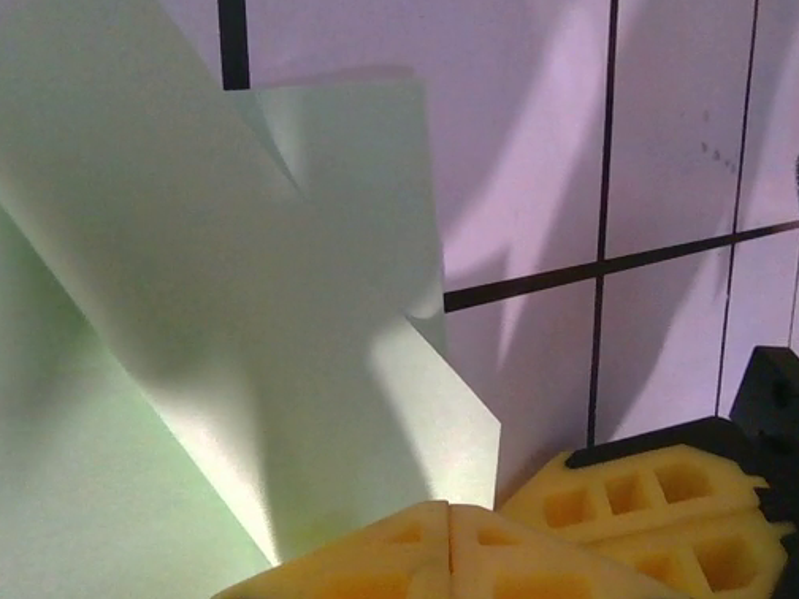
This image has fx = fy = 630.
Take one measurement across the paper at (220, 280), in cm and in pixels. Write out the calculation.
Actual span: about 3.1 cm
Endpoints: (121, 361), (310, 209)
Span in the image = sqrt((310 - 121)^2 + (361 - 209)^2) = 243 px
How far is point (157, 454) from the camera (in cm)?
8.2
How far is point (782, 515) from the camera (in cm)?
11.6
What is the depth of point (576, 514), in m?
0.136
